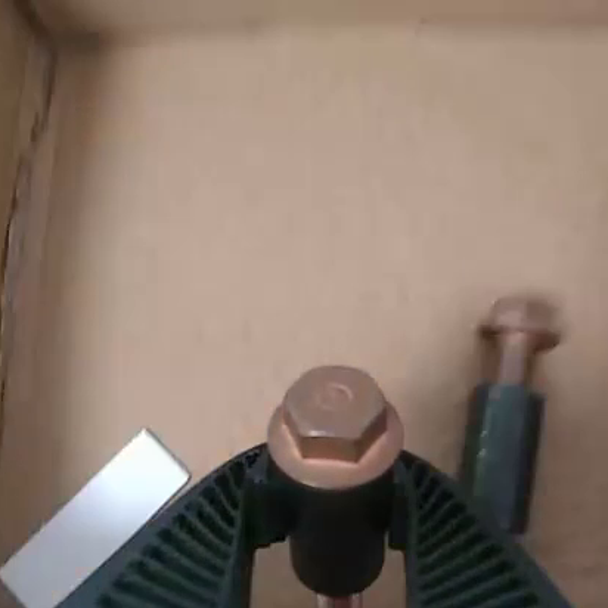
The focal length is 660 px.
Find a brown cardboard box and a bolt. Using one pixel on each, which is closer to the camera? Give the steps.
Brown cardboard box: pixel (163, 205), depth ~ 20.2 cm
Bolt: pixel (521, 331), depth ~ 17.4 cm
Depths: 17.4 < 20.2
Closer: bolt
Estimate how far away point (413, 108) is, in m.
0.211
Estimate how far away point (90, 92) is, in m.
0.213
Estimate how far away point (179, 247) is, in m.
0.198
